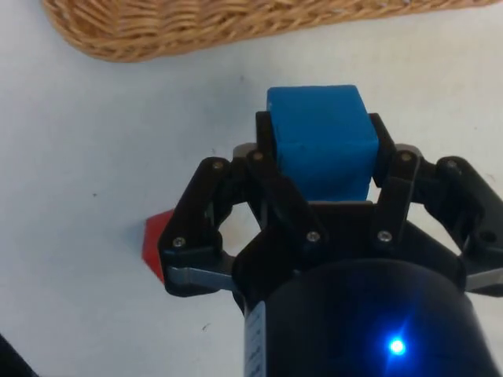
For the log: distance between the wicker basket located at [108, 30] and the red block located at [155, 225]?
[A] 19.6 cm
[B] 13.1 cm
A
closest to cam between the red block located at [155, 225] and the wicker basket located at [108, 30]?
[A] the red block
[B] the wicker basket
B
